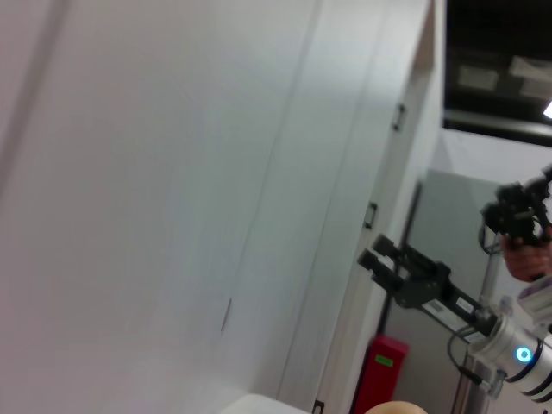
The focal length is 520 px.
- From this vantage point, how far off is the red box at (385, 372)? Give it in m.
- 1.356 meters
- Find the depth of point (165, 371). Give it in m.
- 0.399 meters
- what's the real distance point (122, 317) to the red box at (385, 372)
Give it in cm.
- 116.0 centimeters
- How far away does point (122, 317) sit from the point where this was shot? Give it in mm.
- 320 millimeters
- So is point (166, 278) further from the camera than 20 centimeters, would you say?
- yes
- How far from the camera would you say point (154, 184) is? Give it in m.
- 0.310 meters
